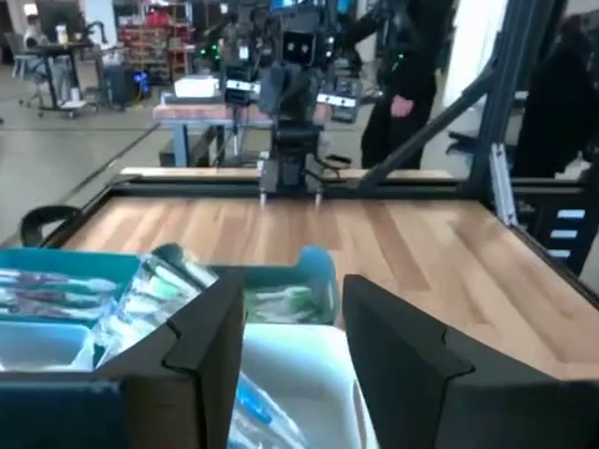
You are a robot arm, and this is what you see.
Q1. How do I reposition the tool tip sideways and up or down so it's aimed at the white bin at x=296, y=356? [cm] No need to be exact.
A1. right by 2 centimetres and down by 17 centimetres

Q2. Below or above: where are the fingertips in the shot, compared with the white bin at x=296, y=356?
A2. above

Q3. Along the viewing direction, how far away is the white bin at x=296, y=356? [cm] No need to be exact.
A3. 36 centimetres

